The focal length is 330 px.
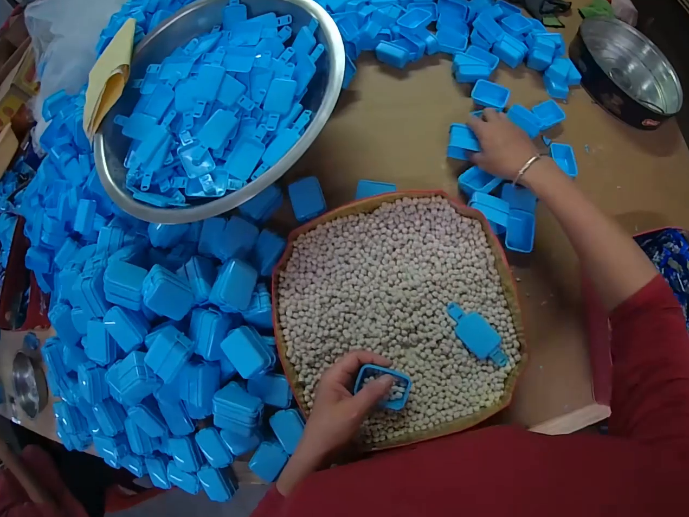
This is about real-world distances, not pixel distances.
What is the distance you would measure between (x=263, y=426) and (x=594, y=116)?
743 millimetres

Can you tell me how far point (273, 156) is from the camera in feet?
1.363

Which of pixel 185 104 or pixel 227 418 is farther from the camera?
pixel 185 104

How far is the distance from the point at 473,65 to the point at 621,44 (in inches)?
17.22

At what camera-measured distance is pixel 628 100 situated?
391mm

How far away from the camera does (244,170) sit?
1.348 feet

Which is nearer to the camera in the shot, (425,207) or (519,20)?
(425,207)

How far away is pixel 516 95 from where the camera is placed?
1.532 ft

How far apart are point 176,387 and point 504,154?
0.498 metres

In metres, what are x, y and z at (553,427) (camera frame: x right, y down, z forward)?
(0.286, 0.244, 0.359)

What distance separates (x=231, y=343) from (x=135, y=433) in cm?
25.2

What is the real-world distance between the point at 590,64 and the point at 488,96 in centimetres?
24.5

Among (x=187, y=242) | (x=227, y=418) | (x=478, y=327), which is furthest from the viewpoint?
(x=187, y=242)

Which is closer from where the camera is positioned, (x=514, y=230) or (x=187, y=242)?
(x=514, y=230)

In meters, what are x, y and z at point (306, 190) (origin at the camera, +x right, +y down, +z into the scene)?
(-0.050, -0.089, 0.431)

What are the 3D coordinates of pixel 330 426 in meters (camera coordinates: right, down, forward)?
(-0.018, 0.166, 0.303)

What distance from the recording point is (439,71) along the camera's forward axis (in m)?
0.495

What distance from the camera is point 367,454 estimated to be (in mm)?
349

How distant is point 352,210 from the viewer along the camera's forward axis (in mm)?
426

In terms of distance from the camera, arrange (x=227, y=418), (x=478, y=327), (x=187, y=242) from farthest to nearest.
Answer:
(x=187, y=242), (x=478, y=327), (x=227, y=418)

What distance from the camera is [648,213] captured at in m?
0.390

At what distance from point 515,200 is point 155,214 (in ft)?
1.522

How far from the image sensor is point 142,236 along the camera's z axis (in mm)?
431
